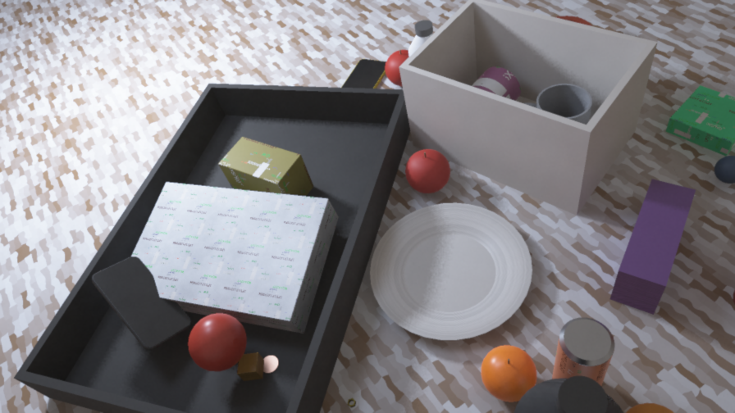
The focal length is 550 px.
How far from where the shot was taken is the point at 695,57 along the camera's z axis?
3.177 feet

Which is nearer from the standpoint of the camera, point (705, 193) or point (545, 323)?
point (545, 323)

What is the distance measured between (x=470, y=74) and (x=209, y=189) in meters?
0.502

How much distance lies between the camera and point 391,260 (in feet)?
2.661

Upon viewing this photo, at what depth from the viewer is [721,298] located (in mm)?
695

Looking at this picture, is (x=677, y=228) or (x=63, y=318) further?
(x=63, y=318)

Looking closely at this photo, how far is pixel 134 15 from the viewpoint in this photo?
1462 mm

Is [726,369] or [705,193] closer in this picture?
[726,369]

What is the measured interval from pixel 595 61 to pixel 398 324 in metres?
0.494

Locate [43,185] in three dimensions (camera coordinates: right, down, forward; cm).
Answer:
(-64.0, -4.1, 109.2)

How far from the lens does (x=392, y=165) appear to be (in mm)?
903

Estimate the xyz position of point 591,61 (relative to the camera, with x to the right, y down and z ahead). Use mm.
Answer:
(341, -221, 841)

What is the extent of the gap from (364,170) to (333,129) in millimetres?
129

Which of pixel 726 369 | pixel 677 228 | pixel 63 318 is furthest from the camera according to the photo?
pixel 63 318

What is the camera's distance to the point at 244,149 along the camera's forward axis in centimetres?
91.9

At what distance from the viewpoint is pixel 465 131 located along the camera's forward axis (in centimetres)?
84.3

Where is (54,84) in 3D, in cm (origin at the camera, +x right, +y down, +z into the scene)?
(-74.9, -29.2, 132.2)

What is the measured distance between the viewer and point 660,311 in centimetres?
69.9

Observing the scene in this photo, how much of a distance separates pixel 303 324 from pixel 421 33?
1.669 ft

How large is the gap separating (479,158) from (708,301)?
0.363m

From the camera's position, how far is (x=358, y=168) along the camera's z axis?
0.953 m

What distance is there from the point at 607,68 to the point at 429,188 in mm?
322

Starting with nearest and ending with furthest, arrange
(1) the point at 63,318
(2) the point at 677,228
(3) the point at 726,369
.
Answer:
(3) the point at 726,369, (2) the point at 677,228, (1) the point at 63,318
